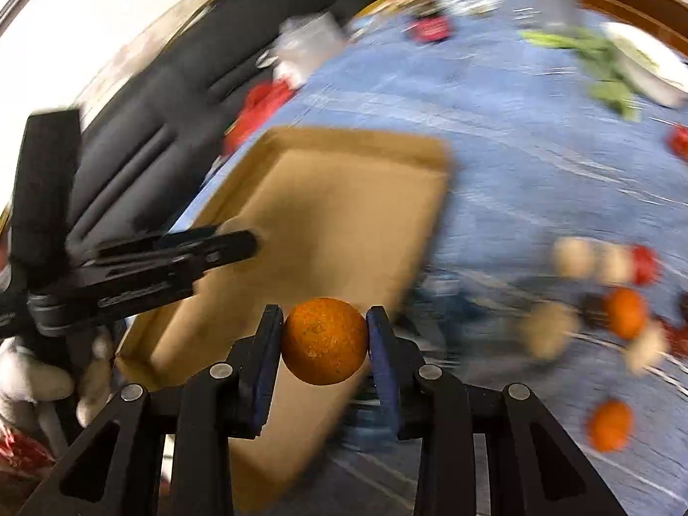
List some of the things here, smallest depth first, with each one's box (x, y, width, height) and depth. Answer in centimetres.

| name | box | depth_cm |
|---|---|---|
| brown cardboard tray | [116, 127, 334, 383] | 26.0 |
| white plastic bag | [257, 13, 90, 76] | 66.5 |
| red plastic bag | [223, 79, 72, 78] | 71.4 |

